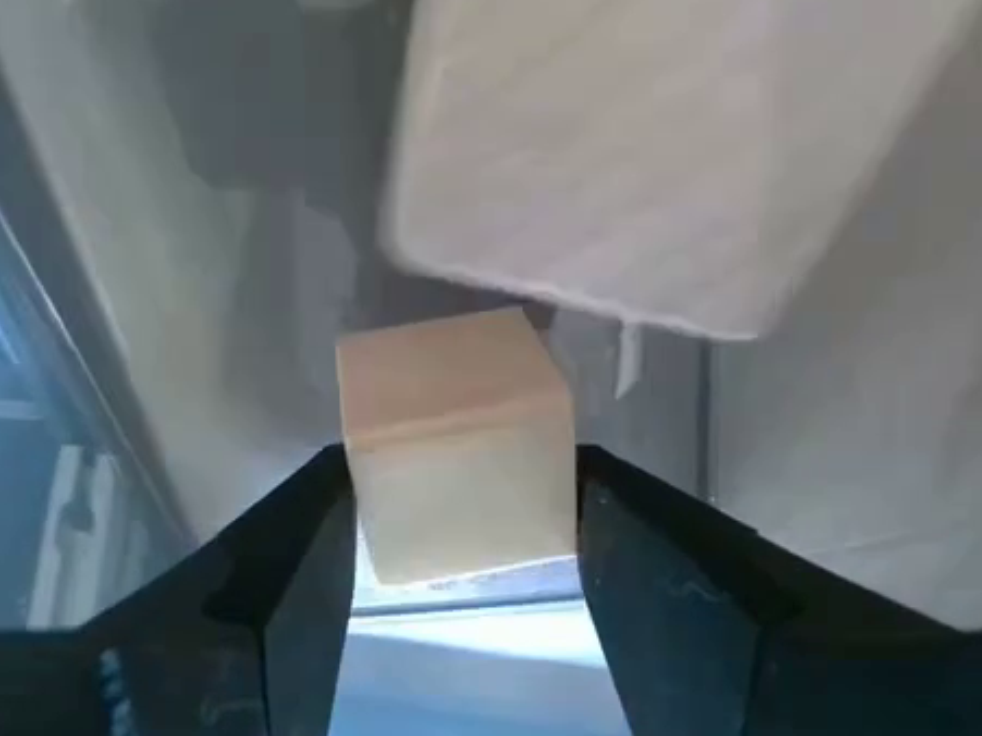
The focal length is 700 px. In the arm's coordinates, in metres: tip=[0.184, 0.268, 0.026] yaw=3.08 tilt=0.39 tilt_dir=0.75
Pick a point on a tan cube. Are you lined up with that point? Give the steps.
Tan cube: pixel (449, 447)
Spot straight below the gripper: (473, 468)
Error right in the image ≈ -0.002 m
Error up in the image ≈ 0.015 m
Image right, in the arm's axes = (cos(yaw), sin(yaw)) = (cos(3.08), sin(3.08)) = (-0.998, 0.062)
Image up, in the arm's axes = (-sin(yaw), cos(yaw)) = (-0.062, -0.998)
Move = error right · image right + error up · image up = -0.002 · (-0.998, 0.062) + 0.015 · (-0.062, -0.998) = (0.001, -0.015) m
Goal = tip + move = (0.184, 0.268) + (0.001, -0.015) = (0.185, 0.253) m
Length of the move = √(0.001² + (-0.015)²) = 0.015 m
Lined up (within 0.02 m)? 0.015 < 0.02, so yes
